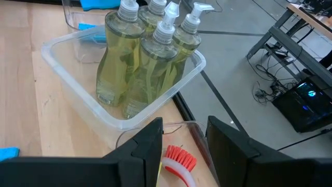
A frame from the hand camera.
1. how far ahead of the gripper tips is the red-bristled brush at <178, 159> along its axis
Looks like 165 millimetres.
